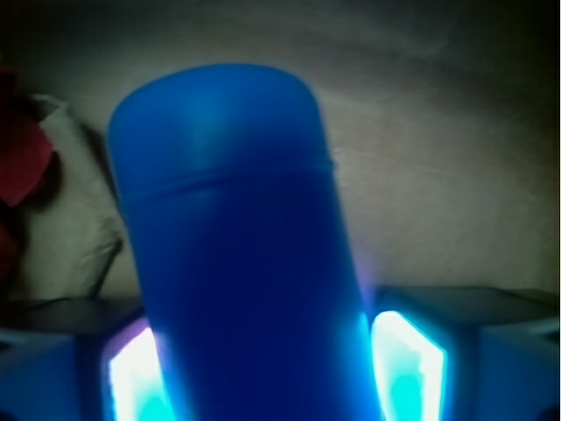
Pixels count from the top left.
[request] The point at <534, 178> is how far from the point at <503, 76>? I need it in m.
[reply] 0.030 m.
[request] How far off is the point at <453, 172> from the point at <110, 87>? I need it in m.
[reply] 0.094 m.
[request] What's the z-distance of the point at <507, 283> from the camera? I need it in m.
[reply] 0.075 m.
[request] Say the depth of the point at <534, 178>. I need it in m.
[reply] 0.075 m.
